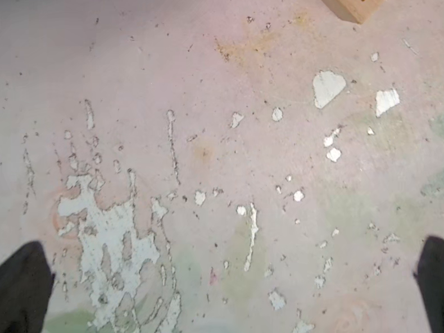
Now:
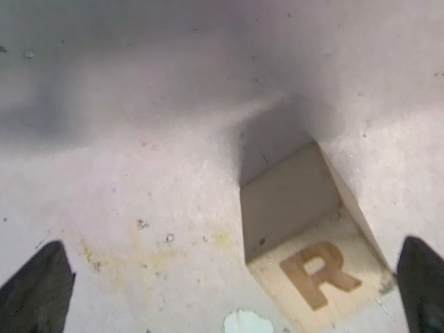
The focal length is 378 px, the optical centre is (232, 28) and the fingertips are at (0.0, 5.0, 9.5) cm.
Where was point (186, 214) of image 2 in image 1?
[275, 6]
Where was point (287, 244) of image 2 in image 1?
out of view
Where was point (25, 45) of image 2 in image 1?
out of view
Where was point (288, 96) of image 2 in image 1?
out of view
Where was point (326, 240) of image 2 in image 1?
out of view
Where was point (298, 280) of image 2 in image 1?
out of view
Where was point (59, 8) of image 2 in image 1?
out of view
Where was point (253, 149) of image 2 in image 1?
out of view
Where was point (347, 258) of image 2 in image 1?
out of view
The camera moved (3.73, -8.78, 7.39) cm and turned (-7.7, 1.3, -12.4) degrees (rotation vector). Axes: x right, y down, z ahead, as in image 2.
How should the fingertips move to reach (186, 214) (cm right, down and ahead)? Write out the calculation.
Same point in image 1: (275, 6)
Lens distortion: small
Corrected for the turn = (275, 6) rotated by (7.7, -1.3, 12.4) degrees = (276, -36)
Disparity in y = -36 - 214 = -250 px
Pixels from centre = -36 - 28 = -64 px
Depth = (focal length * move down - pixels from centre * move ahead) / disparity = (378 * (-8.78) - (-64) * 7.39) / (-250) = (-3318.84 - (-472.96)) / (-250) = -2845.88 / (-250) = 11.4 cm
Right of the camera: about -1.4 cm
Down from the camera: about 5.2 cm
Offset = (right, down, depth) - fingertips = (-1.4, 5.2, 11.4) - (0.0, 5.0, 9.5) = (-1.4, 0.2, 1.9) cm
Would closing now pinch that exact spot? no
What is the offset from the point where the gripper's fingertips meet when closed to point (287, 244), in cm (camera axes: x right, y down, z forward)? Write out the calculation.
Same point in image 1: out of view, so can't triangulate
Depth by eye: about 9.2 cm
Right of the camera: about 1.3 cm
Down from the camera: about 4.9 cm
Offset = (right, down, depth) - fingertips = (1.3, 4.9, 9.2) - (0.0, 5.0, 9.5) = (1.3, -0.1, -0.3) cm
Would closing now pinch that exact spot? yes
